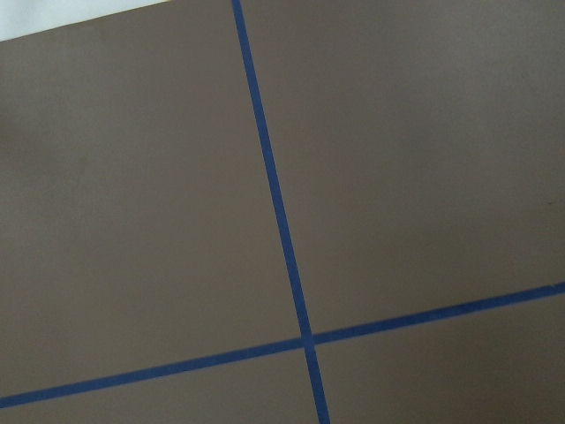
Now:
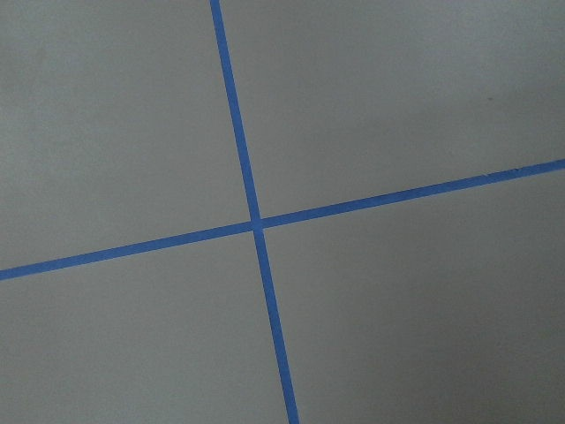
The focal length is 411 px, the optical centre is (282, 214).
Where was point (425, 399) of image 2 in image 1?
out of view
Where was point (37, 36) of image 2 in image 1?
[80, 145]
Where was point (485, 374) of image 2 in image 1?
out of view
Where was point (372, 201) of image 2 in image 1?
[430, 315]
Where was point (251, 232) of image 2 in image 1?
[302, 349]
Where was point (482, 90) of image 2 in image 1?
[540, 193]
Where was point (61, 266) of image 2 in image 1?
[100, 388]
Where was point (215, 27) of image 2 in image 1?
[259, 134]
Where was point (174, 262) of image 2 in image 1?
[220, 384]
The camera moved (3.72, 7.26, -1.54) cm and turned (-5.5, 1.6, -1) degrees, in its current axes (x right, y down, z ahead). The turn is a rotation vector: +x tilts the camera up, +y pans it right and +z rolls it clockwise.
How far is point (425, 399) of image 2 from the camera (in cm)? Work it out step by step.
Same point in image 1: out of view, so can't triangulate
Depth ≈ 39.3 cm
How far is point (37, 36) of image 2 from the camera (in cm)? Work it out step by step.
Same point in image 1: (80, 145)
Lens distortion: small
Corrected for the turn = (80, 145) rotated by (5.5, -1.6, 1) degrees = (63, 99)
Shift in y = 99 − 36 = 63 px
Pixels from centre = 99 − 214 = -115 px
Depth = (focal length × move down − pixels from centre × move ahead) ÷ shift = (411 × 7.26 − (-115) × (-1.54)) ÷ 63 = (2983.86 − 177.1) ÷ 63 = 2806.76 ÷ 63 = 44.6 cm
